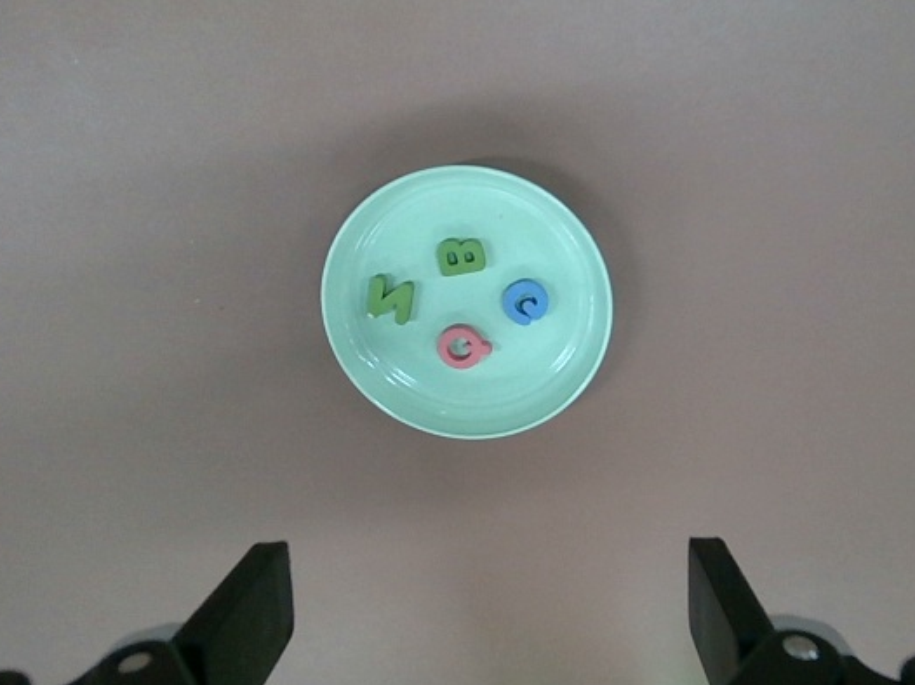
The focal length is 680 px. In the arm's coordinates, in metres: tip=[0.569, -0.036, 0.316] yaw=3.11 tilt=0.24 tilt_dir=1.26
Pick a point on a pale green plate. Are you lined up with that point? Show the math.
Pale green plate: at (496, 218)
Spot straight below the gripper: (544, 237)
Gap right in the picture ≈ -0.031 m
Gap up in the picture ≈ 0.013 m
Picture right, in the arm's axes = (cos(yaw), sin(yaw)) = (cos(3.11), sin(3.11)) = (-1.000, 0.032)
Picture up, in the arm's axes = (-sin(yaw), cos(yaw)) = (-0.032, -1.000)
Move = gap right * picture right + gap up * picture up = -0.031 * (-1.000, 0.032) + 0.013 * (-0.032, -1.000) = (0.031, -0.014) m
Target = tip + move = (0.569, -0.036) + (0.031, -0.014) = (0.600, -0.050) m
Length of the move = sqrt(0.031^2 + (-0.014)^2) = 0.034 m
Lined up (within 0.02 m)? 0.034 >= 0.02, so no
